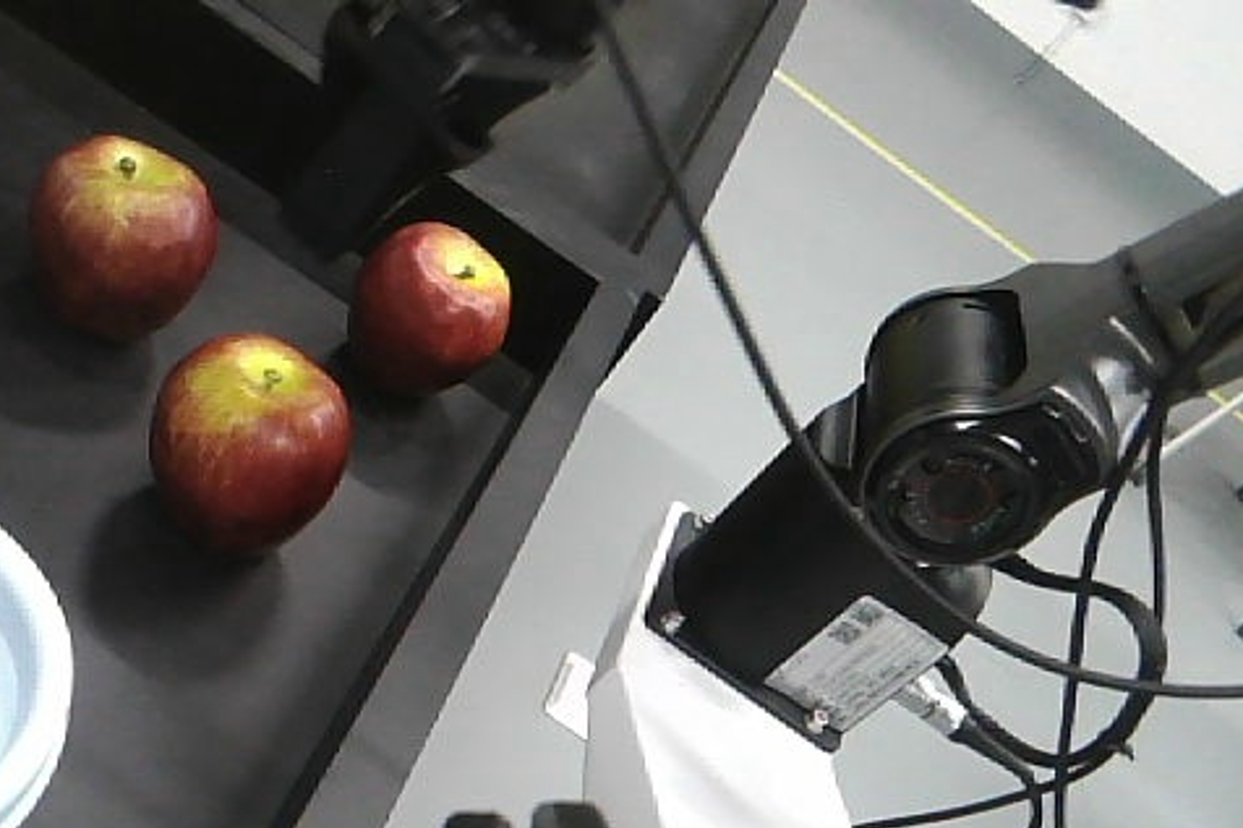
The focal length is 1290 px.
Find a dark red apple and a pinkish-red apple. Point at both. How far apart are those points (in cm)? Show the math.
Dark red apple: at (121, 215), depth: about 51.3 cm
Pinkish-red apple: at (249, 437), depth: about 47.0 cm
Offset in the image plane: about 11.0 cm
Depth offset = 51.3 - 47.0 = 4.3 cm
Total distance = sqrt(offset in the image plane^2 + depth offset^2) = sqrt(11.0^2 + 4.3^2) = 11.8 cm
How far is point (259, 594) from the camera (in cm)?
52.3
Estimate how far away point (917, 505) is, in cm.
42.3
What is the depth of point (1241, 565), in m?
2.91
